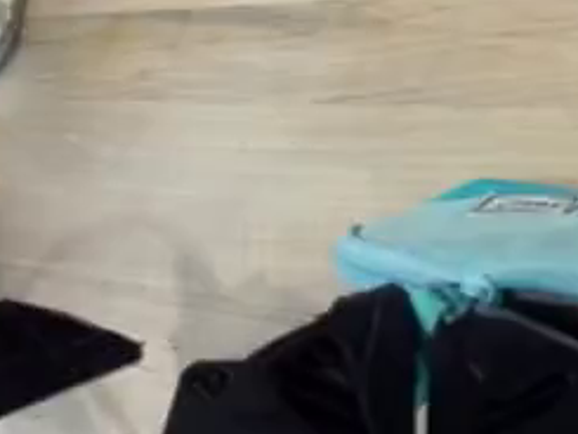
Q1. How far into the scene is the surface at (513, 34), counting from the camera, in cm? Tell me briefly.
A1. Along the camera's viewing axis, the surface at (513, 34) is 32.9 cm out.

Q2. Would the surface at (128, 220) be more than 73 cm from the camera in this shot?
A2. Nope.

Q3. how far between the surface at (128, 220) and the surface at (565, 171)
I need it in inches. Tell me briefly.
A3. The distance from the surface at (128, 220) to the surface at (565, 171) is 9.0 in.

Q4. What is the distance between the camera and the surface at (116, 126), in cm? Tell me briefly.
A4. The surface at (116, 126) sits 46.1 cm from the camera.

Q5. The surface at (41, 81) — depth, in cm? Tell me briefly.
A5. The camera sees the surface at (41, 81) at a depth of 50.3 cm.

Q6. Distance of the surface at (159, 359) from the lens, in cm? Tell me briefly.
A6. The camera sees the surface at (159, 359) at a depth of 42.6 cm.

